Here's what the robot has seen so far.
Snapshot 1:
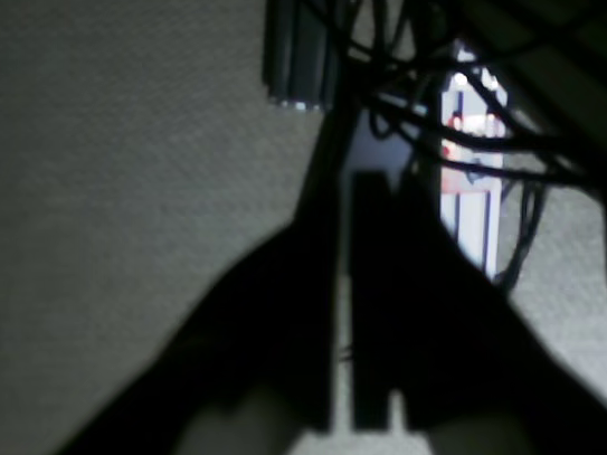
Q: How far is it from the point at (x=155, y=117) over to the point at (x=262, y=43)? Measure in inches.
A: 5.3 in
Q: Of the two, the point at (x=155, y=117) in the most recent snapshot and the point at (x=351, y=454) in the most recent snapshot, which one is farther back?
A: the point at (x=351, y=454) in the most recent snapshot
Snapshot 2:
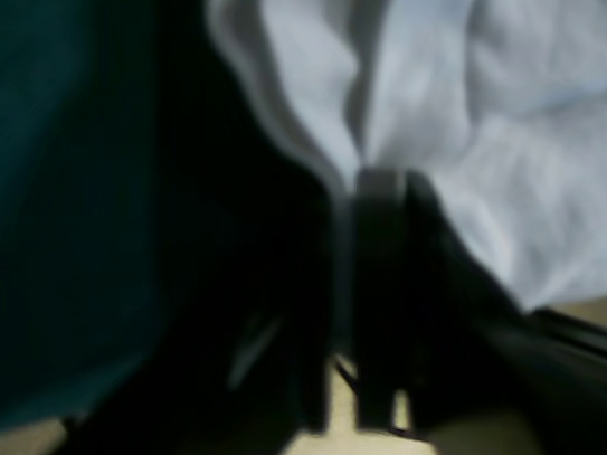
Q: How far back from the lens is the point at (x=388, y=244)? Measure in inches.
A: 3.9 in
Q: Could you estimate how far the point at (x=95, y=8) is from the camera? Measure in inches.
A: 3.9 in
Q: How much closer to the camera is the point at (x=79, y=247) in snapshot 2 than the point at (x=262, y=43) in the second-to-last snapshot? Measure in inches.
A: 19.6 in
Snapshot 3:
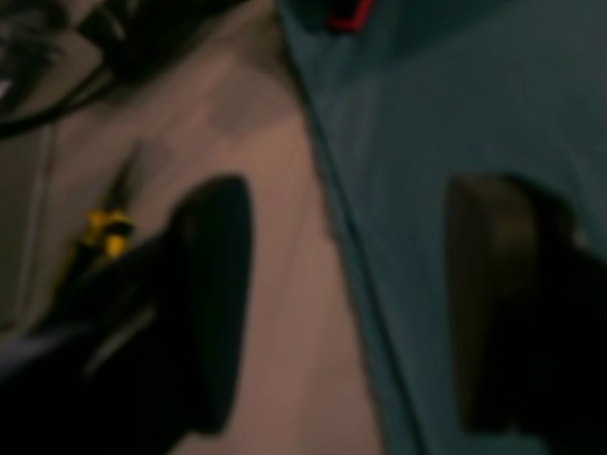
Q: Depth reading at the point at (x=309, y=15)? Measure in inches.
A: 20.4 in
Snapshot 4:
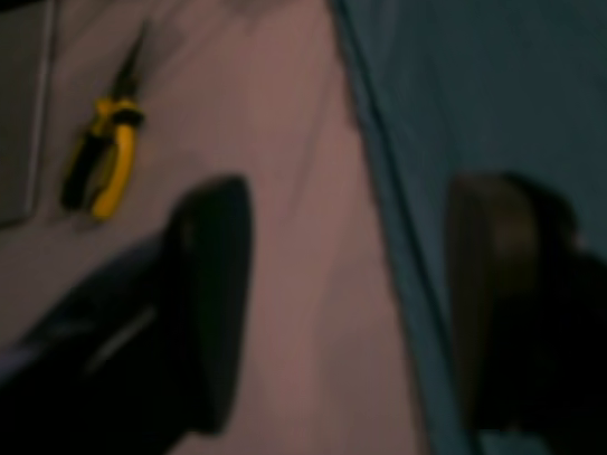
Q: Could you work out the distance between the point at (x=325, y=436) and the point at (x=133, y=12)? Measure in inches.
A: 15.4 in
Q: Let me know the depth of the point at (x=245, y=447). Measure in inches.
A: 15.7 in
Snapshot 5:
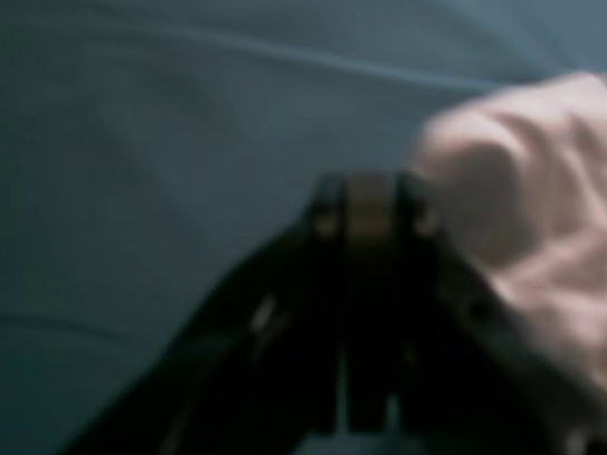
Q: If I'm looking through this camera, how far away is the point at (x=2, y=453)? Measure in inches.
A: 9.5 in
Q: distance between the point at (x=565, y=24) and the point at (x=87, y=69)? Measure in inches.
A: 12.3 in
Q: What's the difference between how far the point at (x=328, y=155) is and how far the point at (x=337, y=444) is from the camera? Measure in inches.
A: 2.0 in
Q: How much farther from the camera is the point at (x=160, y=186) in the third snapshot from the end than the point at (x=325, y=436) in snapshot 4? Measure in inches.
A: 6.9 in
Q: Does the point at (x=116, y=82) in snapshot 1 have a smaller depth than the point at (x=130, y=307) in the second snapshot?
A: nope
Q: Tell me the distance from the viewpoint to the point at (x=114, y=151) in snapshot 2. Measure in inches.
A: 4.0 in
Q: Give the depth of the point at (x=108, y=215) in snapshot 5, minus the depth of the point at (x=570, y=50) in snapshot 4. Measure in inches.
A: -2.7 in
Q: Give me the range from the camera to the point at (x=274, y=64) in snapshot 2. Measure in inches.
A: 4.4 in
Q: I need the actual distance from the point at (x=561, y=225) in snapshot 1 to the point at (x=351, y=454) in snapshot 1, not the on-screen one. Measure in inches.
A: 17.1 in
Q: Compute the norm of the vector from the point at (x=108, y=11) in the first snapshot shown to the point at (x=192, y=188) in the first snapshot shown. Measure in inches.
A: 7.3 in
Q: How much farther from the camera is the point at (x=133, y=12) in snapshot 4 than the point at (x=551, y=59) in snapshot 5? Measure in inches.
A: 5.8 in
